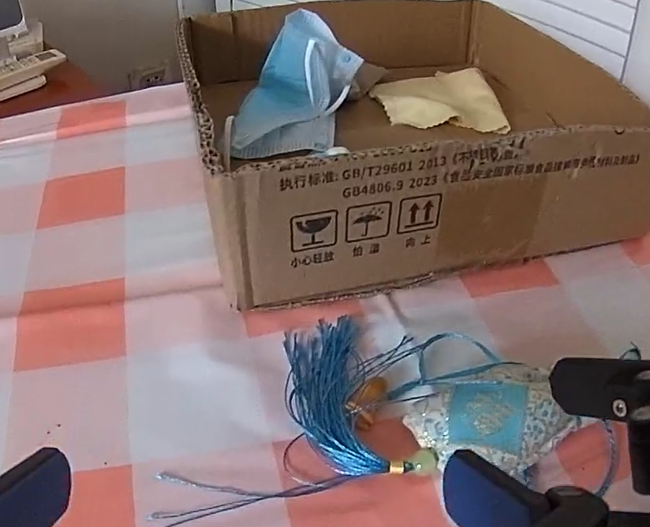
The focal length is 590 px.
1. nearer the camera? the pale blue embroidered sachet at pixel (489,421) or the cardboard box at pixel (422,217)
Looks like the pale blue embroidered sachet.
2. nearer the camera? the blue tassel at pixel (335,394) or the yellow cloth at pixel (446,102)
Looks like the blue tassel.
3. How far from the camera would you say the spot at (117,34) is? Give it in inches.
Roughly 37 inches from the viewpoint.
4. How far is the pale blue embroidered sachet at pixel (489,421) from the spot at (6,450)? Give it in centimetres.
Close to 19 centimetres.
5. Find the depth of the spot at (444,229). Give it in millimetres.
Somewhere near 271 millimetres.
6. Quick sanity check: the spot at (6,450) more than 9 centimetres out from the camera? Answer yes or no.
yes
